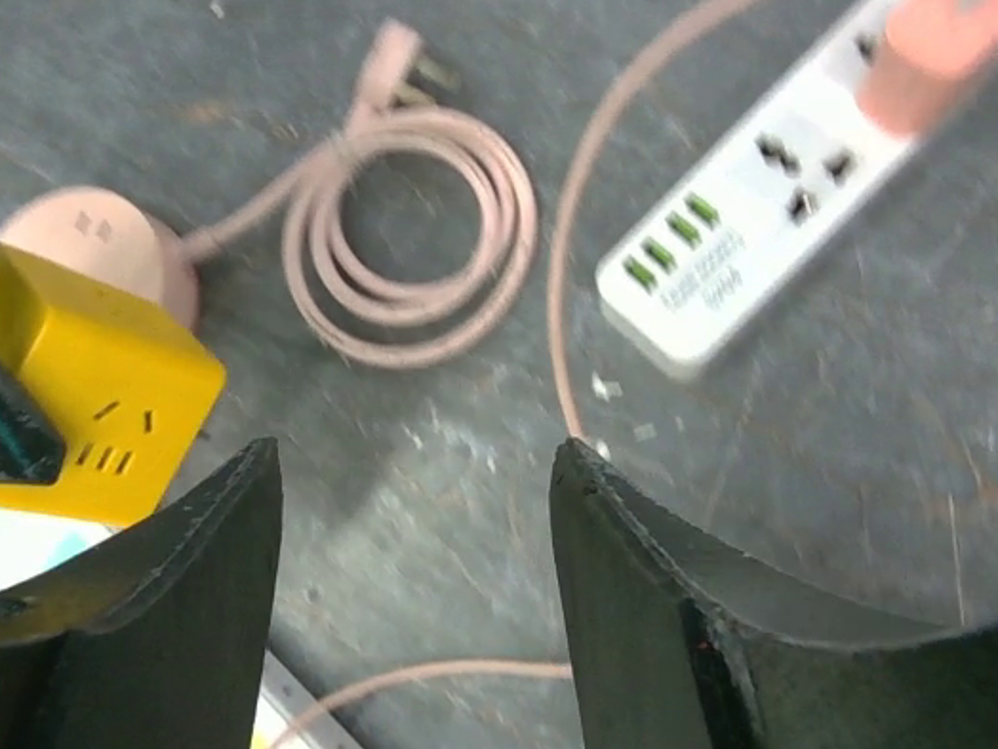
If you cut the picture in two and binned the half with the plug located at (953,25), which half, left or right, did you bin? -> right
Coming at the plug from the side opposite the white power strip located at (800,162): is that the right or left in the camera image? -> right
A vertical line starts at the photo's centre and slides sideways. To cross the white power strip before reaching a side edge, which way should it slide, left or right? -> right
